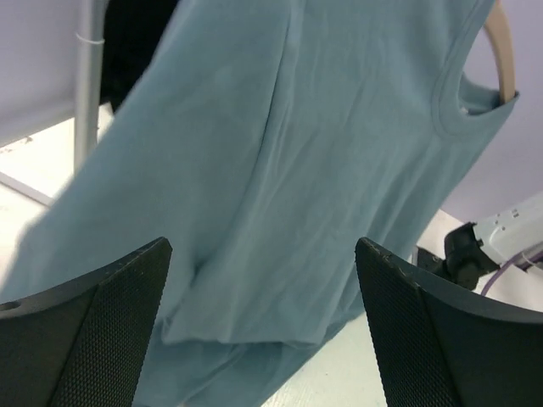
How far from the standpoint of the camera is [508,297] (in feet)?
2.391

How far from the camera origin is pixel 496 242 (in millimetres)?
508

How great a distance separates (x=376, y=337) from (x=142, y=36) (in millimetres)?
685

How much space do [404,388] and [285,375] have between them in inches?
14.61

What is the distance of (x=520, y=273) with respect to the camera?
816 mm

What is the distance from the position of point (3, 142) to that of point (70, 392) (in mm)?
590

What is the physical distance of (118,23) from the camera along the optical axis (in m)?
0.598

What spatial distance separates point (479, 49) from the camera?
25.43 inches

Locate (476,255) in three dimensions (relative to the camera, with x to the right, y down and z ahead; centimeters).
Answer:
(32.3, 8.0, 53.1)

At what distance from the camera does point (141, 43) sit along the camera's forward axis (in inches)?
24.56

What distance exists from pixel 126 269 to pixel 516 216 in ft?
1.860

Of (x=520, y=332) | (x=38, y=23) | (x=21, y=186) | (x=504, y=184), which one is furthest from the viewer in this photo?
(x=504, y=184)

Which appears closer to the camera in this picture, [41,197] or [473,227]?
[41,197]

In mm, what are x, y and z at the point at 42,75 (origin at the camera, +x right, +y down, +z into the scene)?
(-393, -220, 549)

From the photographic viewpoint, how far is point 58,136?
557mm

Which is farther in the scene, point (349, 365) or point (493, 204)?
point (493, 204)

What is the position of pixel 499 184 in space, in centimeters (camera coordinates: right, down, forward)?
(52.9, -5.2, 77.8)

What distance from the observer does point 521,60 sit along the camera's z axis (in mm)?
633

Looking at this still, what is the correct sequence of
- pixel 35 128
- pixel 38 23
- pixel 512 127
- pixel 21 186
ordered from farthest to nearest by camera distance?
pixel 512 127 → pixel 35 128 → pixel 38 23 → pixel 21 186

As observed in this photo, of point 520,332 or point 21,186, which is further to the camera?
point 21,186

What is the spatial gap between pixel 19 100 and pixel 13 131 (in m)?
0.053

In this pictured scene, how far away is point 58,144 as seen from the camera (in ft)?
1.786

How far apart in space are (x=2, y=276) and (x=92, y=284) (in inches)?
16.00
